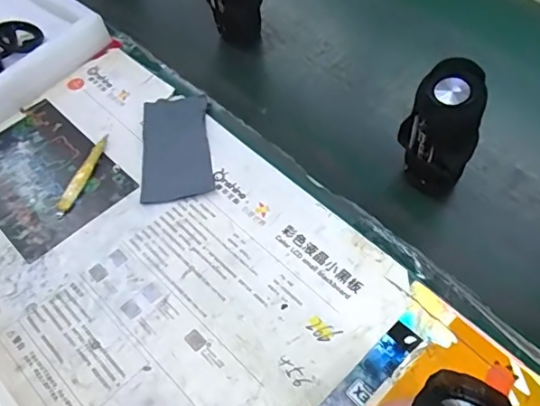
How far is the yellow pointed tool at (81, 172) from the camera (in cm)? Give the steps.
Edges: (107, 137), (58, 212)
Real span parallel to the image plane ≈ 10.6 cm
Apparent span = √((107 − 58)² + (212 − 137)²) = 90 px
Focal length ≈ 500 px
Distance from the camera = focal length × real span ÷ apparent span = 500 × 10.6 ÷ 90 = 58.9 cm
